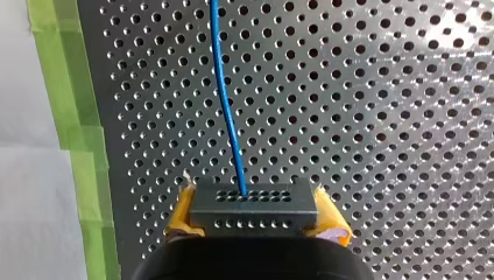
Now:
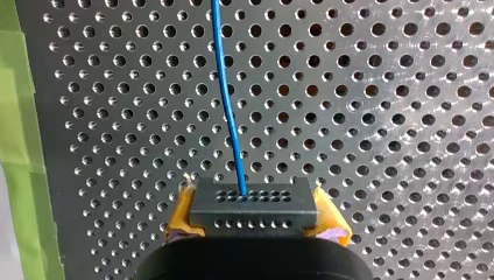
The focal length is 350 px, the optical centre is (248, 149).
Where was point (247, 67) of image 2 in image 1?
[266, 144]
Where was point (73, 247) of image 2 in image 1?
out of view
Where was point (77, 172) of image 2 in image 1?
[138, 225]
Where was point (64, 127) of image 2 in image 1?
[130, 192]
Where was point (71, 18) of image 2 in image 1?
[138, 116]
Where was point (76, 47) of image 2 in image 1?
[141, 135]
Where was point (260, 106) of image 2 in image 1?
[277, 171]
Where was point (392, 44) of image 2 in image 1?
[369, 125]
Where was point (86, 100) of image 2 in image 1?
[147, 172]
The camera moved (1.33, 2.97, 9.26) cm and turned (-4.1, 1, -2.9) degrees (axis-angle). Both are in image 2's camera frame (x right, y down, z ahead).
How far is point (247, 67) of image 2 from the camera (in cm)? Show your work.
Match in image 1: (266, 144)
Lens distortion: small
Corrected for the turn = (266, 144) rotated by (4.1, -1, 2.9) degrees = (261, 120)
Disparity in y = 120 − 67 = 53 px
Pixels from centre = 120 − 149 = -29 px
Depth = (focal length × move down − pixels from centre × move ahead) ÷ disparity = (350 × 2.97 − (-29) × 9.26) ÷ 53 = (1039.5 − (-268.54)) ÷ 53 = 1308.04 ÷ 53 = 24.7 cm
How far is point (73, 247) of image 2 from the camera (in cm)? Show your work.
Match in image 1: out of view, so can't triangulate
Depth ≈ 32.5 cm
